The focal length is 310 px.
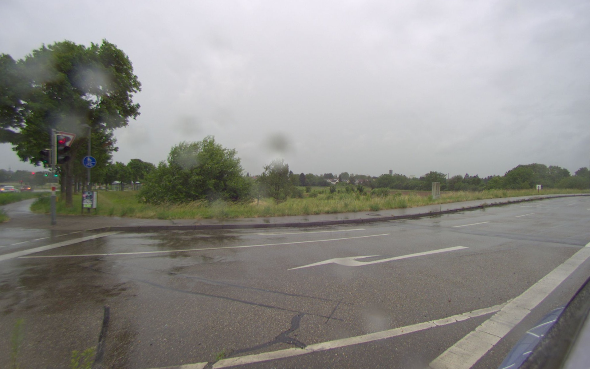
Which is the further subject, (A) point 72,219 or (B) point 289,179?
(B) point 289,179

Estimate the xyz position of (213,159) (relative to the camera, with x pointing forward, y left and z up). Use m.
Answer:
(22.71, 5.80, 1.57)

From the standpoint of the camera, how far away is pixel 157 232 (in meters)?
10.2

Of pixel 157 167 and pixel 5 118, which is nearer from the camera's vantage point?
pixel 5 118

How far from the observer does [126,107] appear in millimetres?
20902

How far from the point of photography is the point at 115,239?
884 cm

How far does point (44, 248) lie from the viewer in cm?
757

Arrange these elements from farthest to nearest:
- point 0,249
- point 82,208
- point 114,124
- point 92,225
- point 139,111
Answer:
1. point 139,111
2. point 114,124
3. point 82,208
4. point 92,225
5. point 0,249

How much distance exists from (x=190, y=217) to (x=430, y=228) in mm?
9716

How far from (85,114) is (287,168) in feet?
119

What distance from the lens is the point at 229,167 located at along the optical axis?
22079mm

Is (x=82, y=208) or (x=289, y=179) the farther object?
(x=289, y=179)

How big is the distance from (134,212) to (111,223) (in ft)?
8.26

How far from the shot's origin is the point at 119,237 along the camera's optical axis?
9118 mm

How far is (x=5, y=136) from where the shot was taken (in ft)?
54.2

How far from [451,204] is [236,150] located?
52.0 ft

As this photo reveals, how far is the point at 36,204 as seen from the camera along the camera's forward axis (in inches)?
778

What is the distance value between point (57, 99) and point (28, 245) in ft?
46.2

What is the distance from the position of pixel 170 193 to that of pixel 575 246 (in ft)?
67.1

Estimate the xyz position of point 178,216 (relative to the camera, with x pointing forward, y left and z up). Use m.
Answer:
(13.65, 5.01, -1.51)

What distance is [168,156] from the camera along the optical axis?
25.3m

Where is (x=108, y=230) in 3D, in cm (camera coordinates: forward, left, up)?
(1095, 656, -171)

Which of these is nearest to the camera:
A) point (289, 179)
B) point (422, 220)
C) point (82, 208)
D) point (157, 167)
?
point (422, 220)
